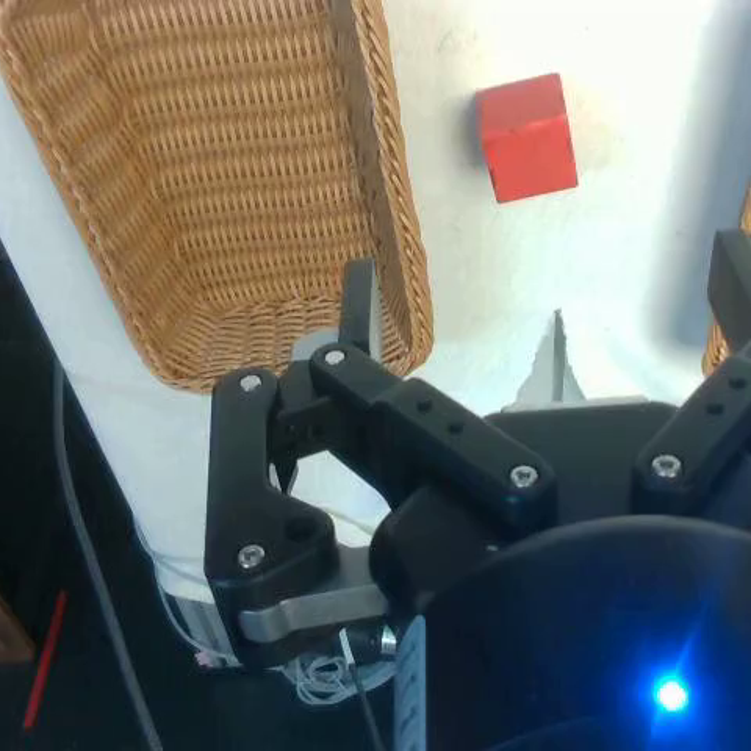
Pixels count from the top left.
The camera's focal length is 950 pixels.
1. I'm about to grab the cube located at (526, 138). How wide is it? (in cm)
5.1
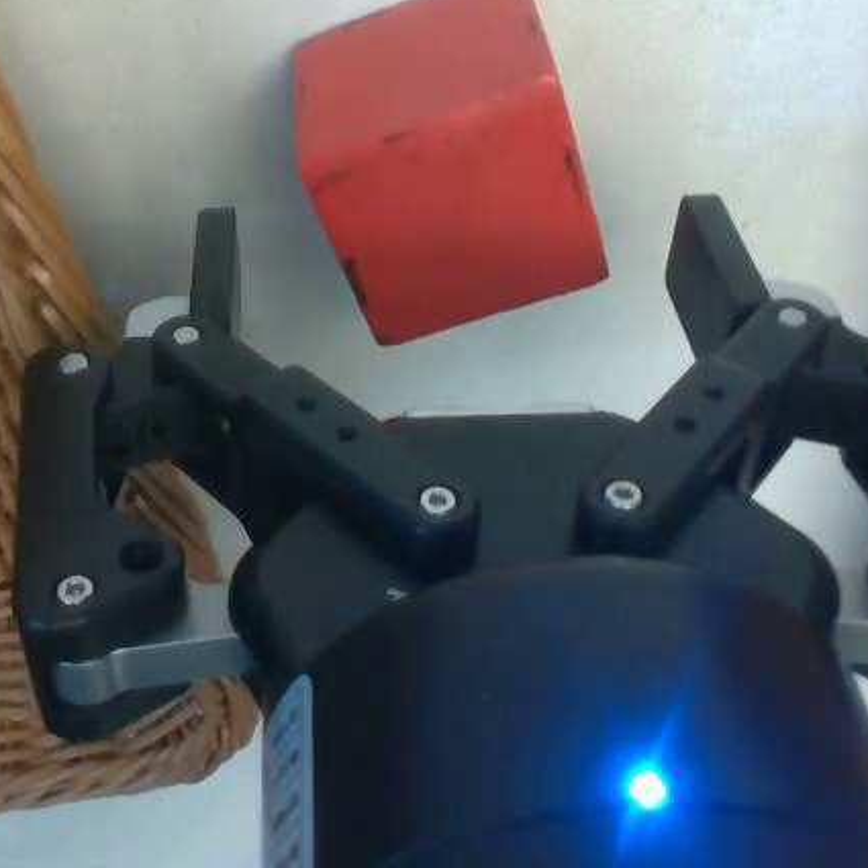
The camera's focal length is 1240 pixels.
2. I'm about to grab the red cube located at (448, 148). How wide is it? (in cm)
4.7
